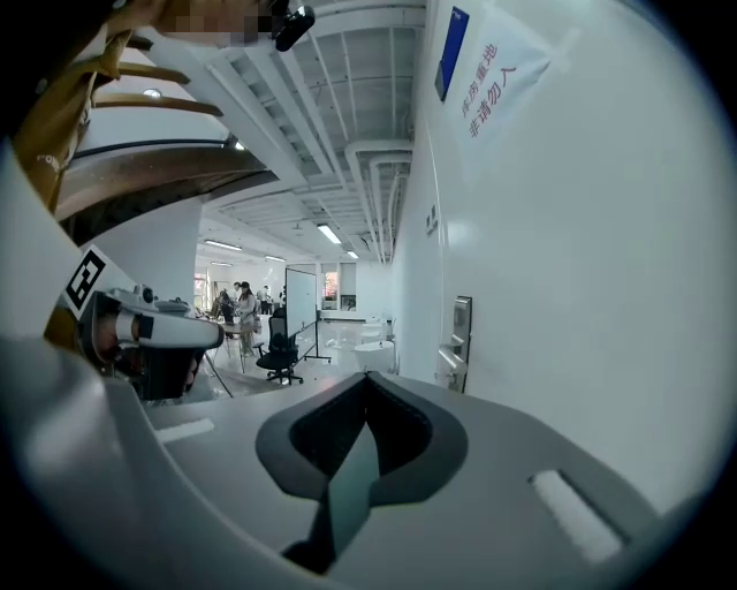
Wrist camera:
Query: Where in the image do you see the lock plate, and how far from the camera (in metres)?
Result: [461, 340], 0.4 m
